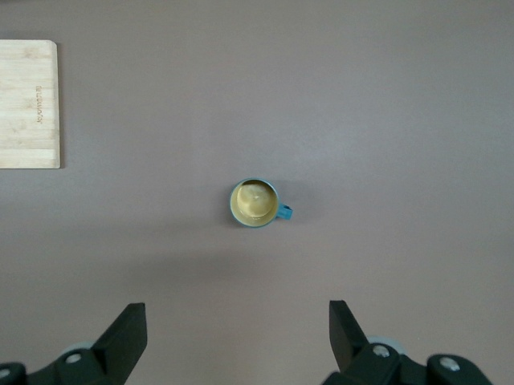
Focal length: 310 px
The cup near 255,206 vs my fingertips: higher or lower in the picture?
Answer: higher
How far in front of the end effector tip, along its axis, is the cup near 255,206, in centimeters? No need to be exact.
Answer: 43
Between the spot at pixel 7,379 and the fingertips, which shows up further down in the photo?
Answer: the spot at pixel 7,379
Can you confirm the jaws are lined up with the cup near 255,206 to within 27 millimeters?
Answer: yes
